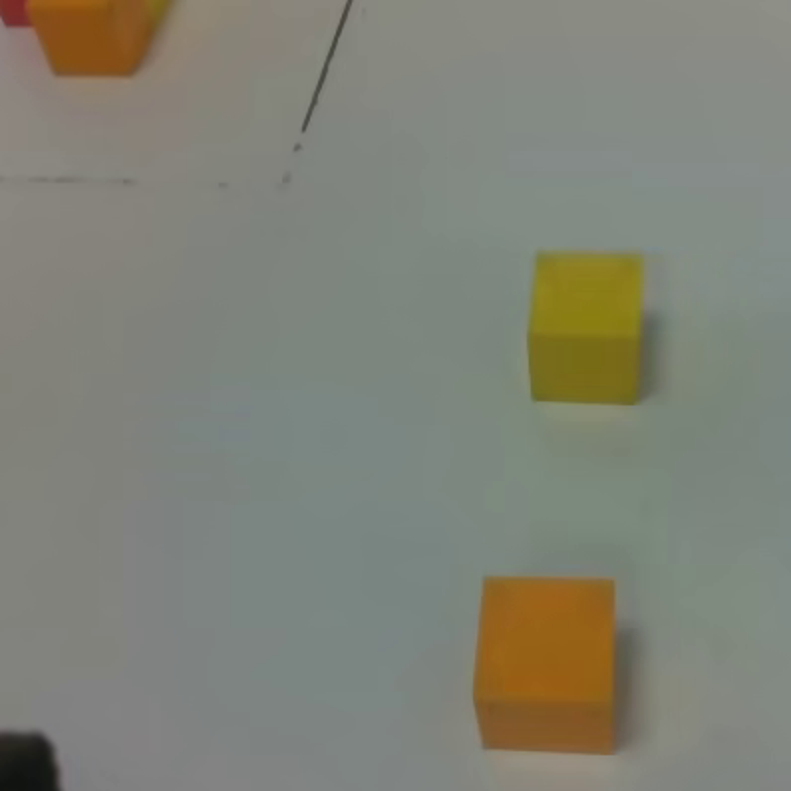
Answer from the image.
In the depth comparison of the template seen at (x=88, y=30) and the orange cube seen at (x=547, y=662), the closer one is the orange cube.
To fit around the orange cube seen at (x=547, y=662), the fingers should spread 4.1 cm.
